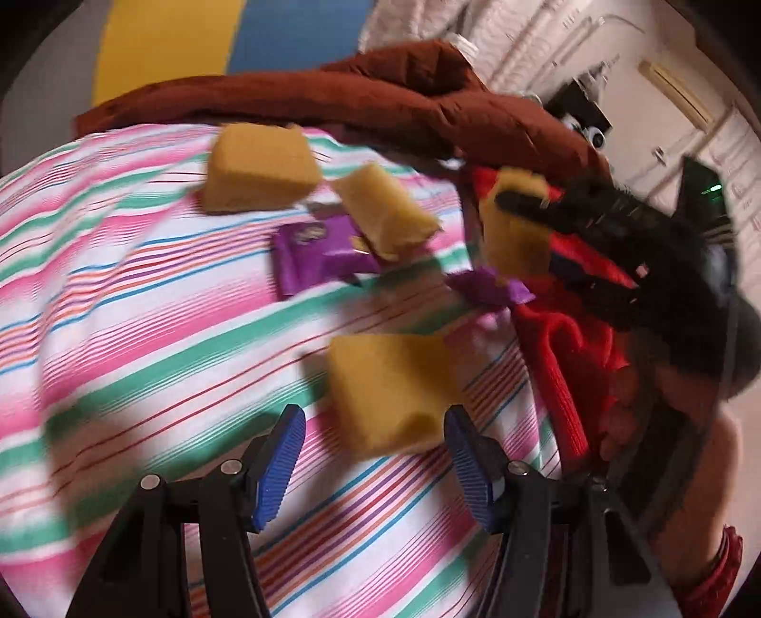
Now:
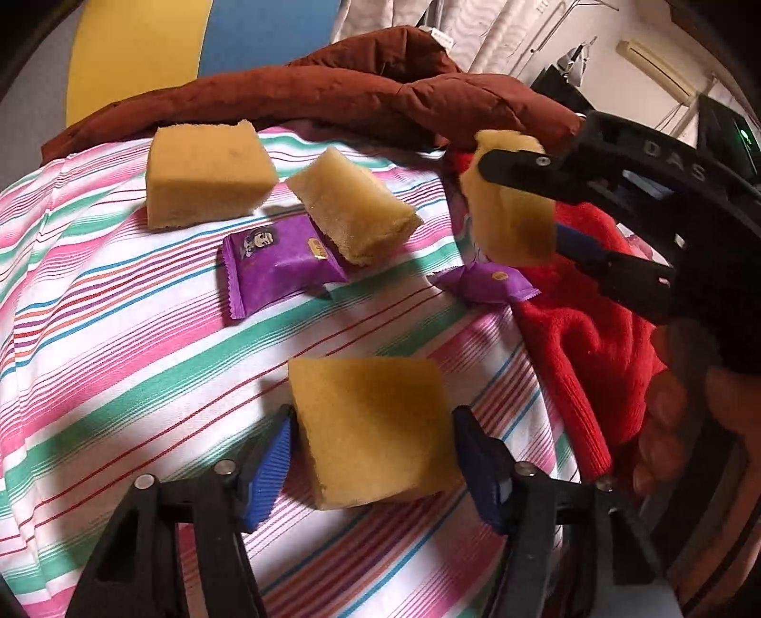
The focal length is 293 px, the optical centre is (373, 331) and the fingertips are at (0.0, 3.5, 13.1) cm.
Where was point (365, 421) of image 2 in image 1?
[388, 387]
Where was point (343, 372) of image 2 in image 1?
[372, 347]
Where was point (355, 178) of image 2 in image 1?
[390, 188]
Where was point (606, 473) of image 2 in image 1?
[583, 456]
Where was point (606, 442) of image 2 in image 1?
[583, 428]
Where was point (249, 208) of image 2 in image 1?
[294, 202]
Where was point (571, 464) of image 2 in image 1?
[553, 445]
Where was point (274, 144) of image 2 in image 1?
[313, 144]
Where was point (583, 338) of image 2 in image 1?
[568, 338]
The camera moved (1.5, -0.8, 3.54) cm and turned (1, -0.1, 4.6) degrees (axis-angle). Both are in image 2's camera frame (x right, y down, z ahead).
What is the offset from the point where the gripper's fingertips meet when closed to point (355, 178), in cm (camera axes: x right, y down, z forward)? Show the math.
In image 1: (390, 188)
Lens distortion: too large to triangulate
Estimated depth ≈ 14.9 cm
Right of the camera ≈ -1.0 cm
Down from the camera ≈ -8.7 cm
Offset = (right, down, depth) - fingertips = (-1.0, -8.7, 14.9) - (0.0, 3.5, 13.1) = (-1.0, -12.2, 1.8) cm
Between the fingers? no
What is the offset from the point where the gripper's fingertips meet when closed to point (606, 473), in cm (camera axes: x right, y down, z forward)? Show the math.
In image 1: (583, 456)
Lens distortion: too large to triangulate
Estimated depth ≈ 13.5 cm
Right of the camera ≈ 16.0 cm
Down from the camera ≈ 9.8 cm
Offset = (right, down, depth) - fingertips = (16.0, 9.8, 13.5) - (0.0, 3.5, 13.1) = (16.0, 6.3, 0.4) cm
Between the fingers? no
